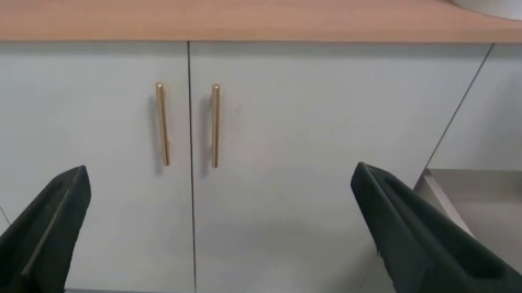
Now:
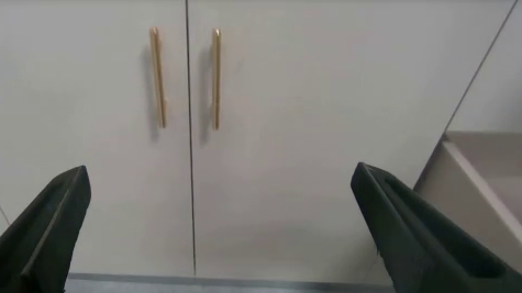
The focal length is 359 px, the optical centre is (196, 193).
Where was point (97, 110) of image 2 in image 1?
[105, 148]
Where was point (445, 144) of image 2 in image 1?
[427, 177]
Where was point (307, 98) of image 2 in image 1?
[298, 139]
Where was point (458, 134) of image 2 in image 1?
[438, 170]
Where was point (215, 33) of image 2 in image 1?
[215, 87]
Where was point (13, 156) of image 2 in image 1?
[27, 187]
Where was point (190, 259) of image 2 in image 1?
[191, 276]
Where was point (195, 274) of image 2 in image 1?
[195, 291]
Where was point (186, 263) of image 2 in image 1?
[186, 279]
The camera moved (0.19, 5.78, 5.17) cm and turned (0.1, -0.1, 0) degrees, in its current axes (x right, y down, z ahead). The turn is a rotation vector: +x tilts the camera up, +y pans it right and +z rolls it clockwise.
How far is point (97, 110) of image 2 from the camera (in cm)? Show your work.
Same point in image 1: (105, 148)
Lens distortion: small
Without the rotation = (105, 148) rotated by (-0.1, 0.1, 0) degrees = (106, 149)
Parallax in y = 149 - 110 = 39 px
Pixels from centre = 149 - 193 = -44 px
Depth = (focal length * move down - pixels from centre * move ahead) / parallax = (359 * 5.78 - (-44) * 5.17) / 39 = (2075.02 - (-227.48)) / 39 = 2302.5 / 39 = 59.0 cm
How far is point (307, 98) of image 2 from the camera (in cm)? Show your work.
Same point in image 1: (298, 139)
Lens distortion: small
Without the rotation = (298, 139) rotated by (-0.1, 0.1, 0) degrees = (299, 140)
Parallax in y = 140 - 98 = 42 px
Pixels from centre = 140 - 193 = -53 px
Depth = (focal length * move down - pixels from centre * move ahead) / parallax = (359 * 5.78 - (-53) * 5.17) / 42 = (2075.02 - (-274.01)) / 42 = 2349.03 / 42 = 55.9 cm
